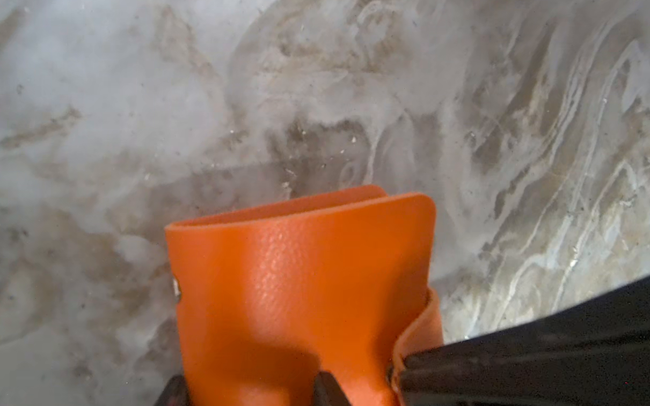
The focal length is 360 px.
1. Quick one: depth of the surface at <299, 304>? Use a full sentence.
The depth of the surface at <299, 304> is 9.0 cm.
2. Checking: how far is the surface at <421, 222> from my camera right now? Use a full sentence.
From where the picture was taken, the surface at <421, 222> is about 10.7 cm away.
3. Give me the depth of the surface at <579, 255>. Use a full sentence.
Relative to the camera, the surface at <579, 255> sits at a depth of 17.7 cm.
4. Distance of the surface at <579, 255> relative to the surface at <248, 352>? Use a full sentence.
The straight-line distance between the surface at <248, 352> and the surface at <579, 255> is 15.2 cm.
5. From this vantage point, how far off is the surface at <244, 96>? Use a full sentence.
The camera is separated from the surface at <244, 96> by 9.8 cm.
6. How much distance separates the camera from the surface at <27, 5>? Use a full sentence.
Looking through the camera, the surface at <27, 5> is about 7.0 cm away.
